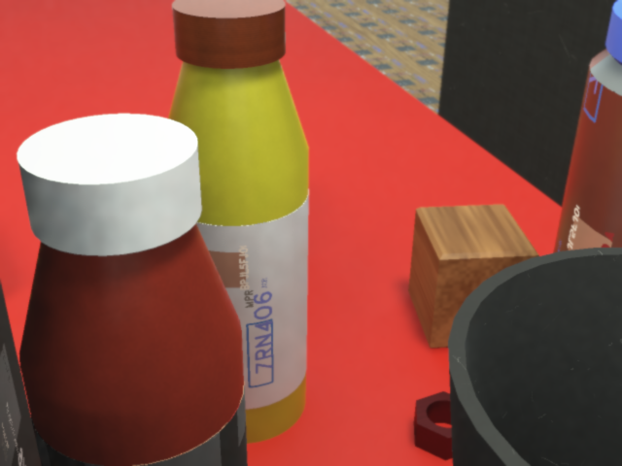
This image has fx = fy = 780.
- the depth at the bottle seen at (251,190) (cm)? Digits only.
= 21.1
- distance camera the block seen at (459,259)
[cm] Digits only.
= 28.0
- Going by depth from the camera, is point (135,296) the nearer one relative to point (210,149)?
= Yep
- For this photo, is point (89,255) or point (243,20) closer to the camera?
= point (89,255)
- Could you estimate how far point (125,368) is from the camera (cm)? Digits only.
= 13.4
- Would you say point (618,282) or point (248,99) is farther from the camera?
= point (248,99)
